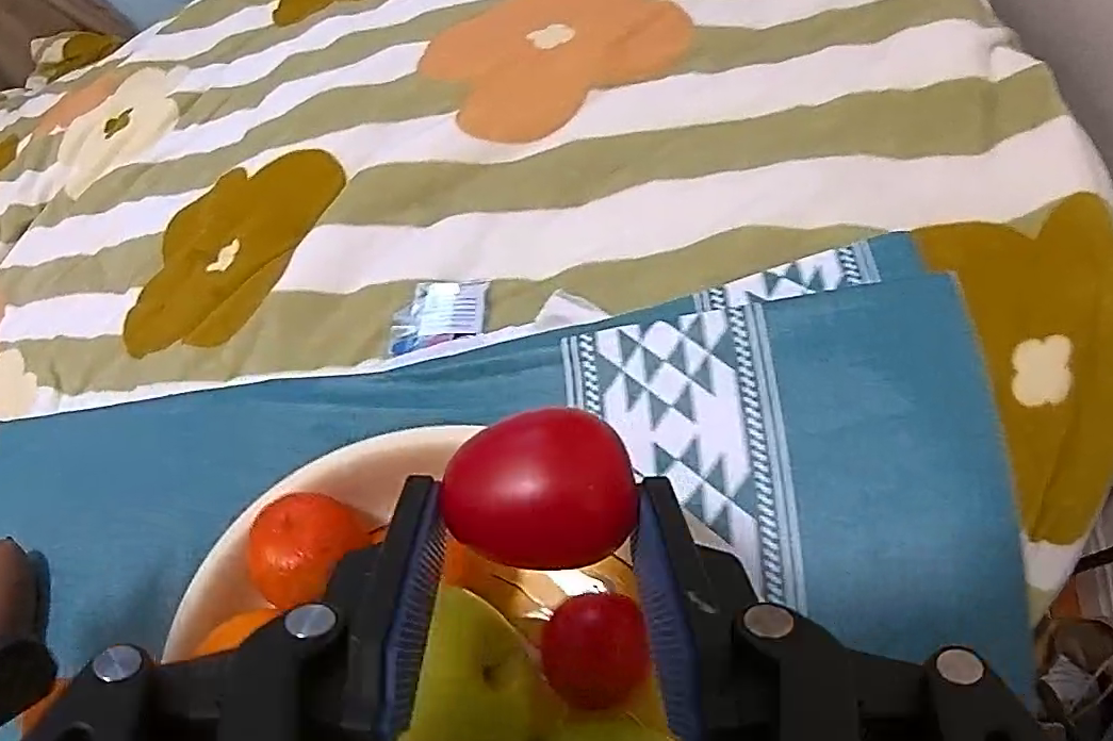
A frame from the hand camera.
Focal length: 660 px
When the wrist drifts left in the image from above the red tomato near column 539, row 490, is it going away from or toward the orange near column 296, row 543?
(A) toward
(B) away from
Answer: (A)
Trimming one side off the image so that the orange near column 296, row 543 stays in, which side goes, the right or left?
(A) right
(B) left
Answer: (A)
If the two were slid sideways, each keeping its distance from the camera, until they overlapped in the picture, which of the red tomato near column 539, row 490 or the orange near column 296, row 543 would be on top?
(A) the orange
(B) the red tomato
Answer: (B)
